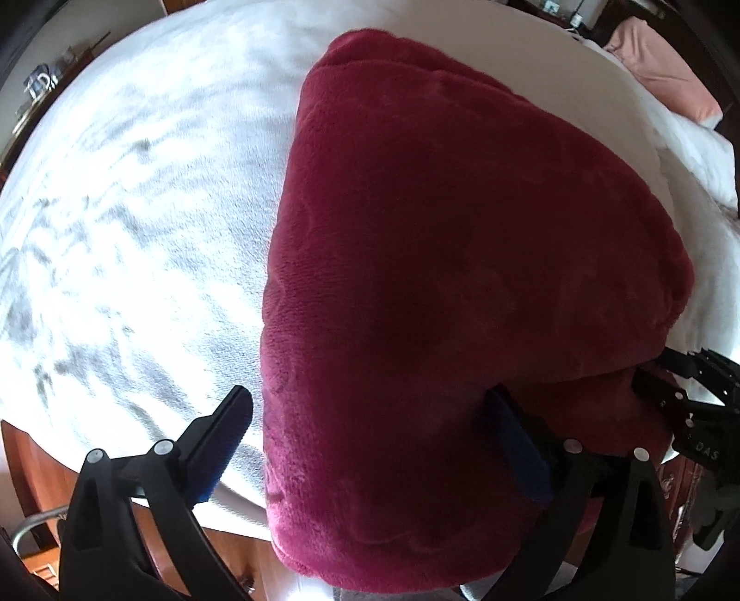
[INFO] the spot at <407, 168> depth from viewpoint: 9.2 cm
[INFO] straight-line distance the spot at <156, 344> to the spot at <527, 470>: 23.6 cm
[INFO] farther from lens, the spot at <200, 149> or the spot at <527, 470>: the spot at <200, 149>
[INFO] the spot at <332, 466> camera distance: 8.2 cm
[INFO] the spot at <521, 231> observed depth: 10.0 cm
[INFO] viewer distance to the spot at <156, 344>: 17.3 cm
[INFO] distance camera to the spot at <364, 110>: 9.2 cm
